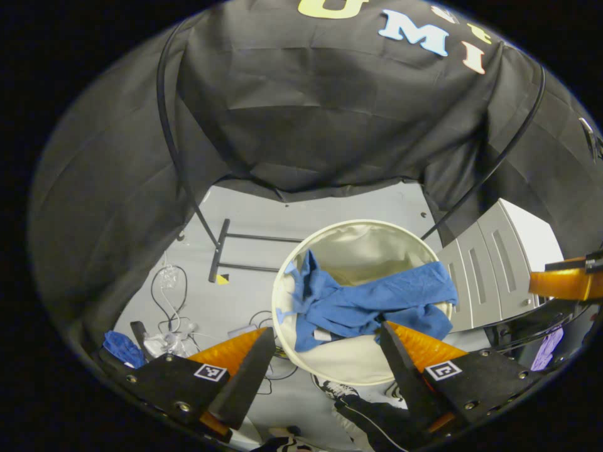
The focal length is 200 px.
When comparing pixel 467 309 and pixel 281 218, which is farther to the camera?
pixel 281 218

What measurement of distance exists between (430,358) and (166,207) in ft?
3.818

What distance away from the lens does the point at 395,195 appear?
3.896ft

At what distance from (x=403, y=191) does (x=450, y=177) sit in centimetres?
37.0

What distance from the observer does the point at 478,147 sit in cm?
79.6

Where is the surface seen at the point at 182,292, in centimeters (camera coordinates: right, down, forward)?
(-63.1, 38.5, 85.6)

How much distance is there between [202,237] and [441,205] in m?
1.541

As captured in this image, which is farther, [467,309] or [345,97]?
[345,97]

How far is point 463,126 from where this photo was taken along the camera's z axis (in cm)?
72.5

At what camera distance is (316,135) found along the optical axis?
89.5cm

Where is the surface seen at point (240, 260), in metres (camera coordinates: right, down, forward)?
(-0.309, 0.195, 0.955)

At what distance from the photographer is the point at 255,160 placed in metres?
1.033

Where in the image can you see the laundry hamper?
[357,367]

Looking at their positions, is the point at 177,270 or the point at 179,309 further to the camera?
the point at 177,270

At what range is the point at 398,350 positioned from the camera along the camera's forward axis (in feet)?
0.285

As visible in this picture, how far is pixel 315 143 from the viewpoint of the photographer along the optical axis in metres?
0.937

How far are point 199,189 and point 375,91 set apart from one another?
3.670 ft

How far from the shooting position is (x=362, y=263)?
52.0 centimetres
